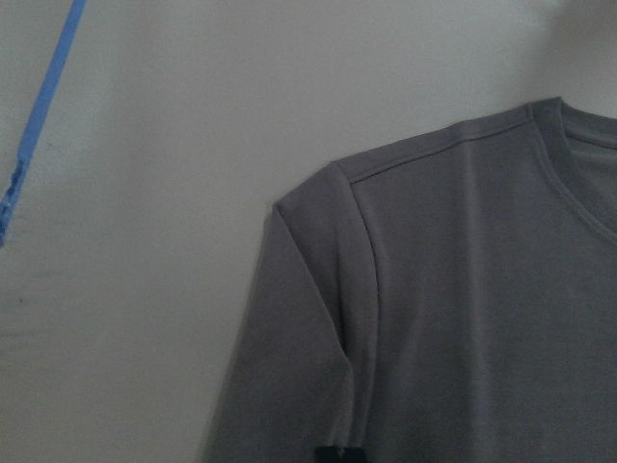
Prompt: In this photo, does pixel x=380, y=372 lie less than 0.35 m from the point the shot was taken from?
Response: Yes

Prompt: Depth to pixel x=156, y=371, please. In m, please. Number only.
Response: 0.226

